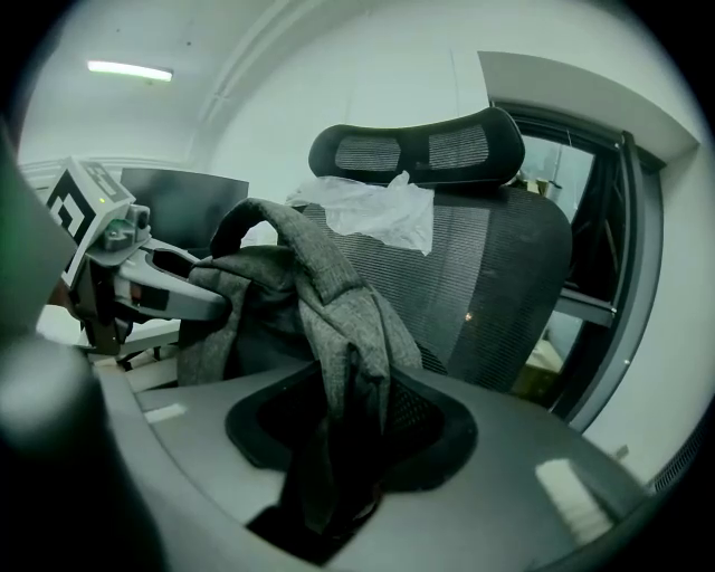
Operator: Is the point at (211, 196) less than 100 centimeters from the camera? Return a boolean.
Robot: True
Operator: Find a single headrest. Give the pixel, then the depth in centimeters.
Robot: (420, 146), 23.6 centimeters
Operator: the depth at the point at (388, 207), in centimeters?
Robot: 23.1 centimeters.
